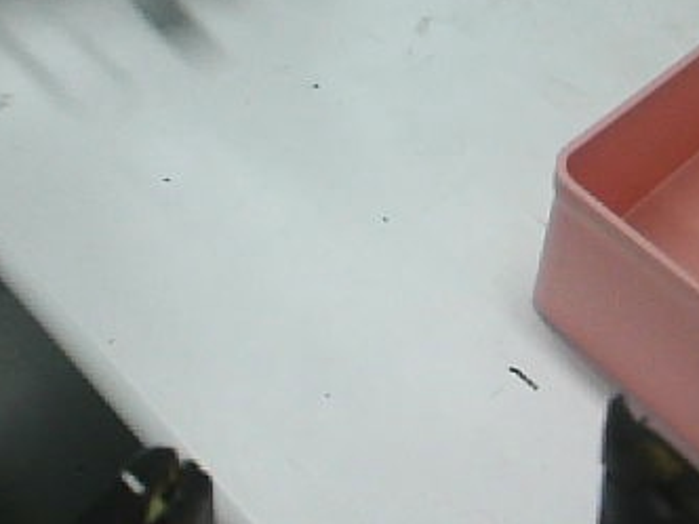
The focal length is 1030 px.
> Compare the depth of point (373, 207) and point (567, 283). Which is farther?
point (373, 207)
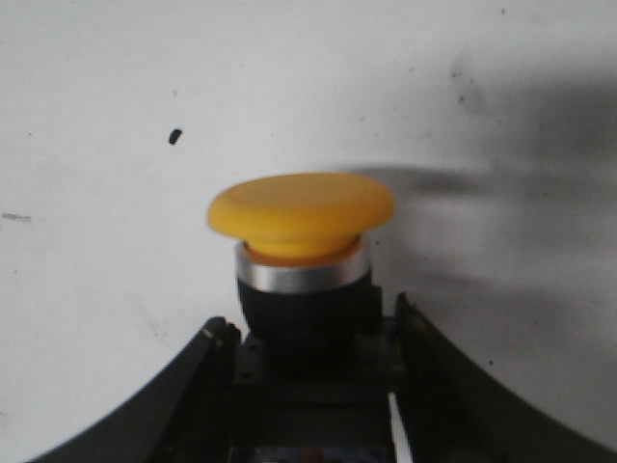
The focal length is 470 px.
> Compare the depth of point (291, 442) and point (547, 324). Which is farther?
point (547, 324)
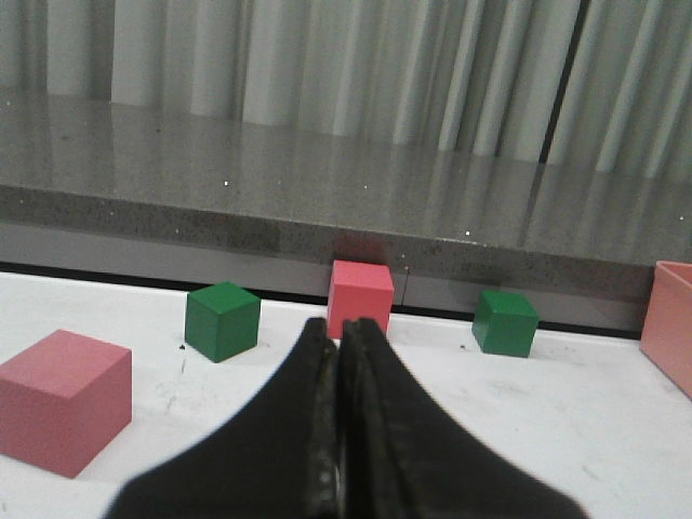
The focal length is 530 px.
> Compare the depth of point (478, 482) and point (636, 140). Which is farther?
point (636, 140)
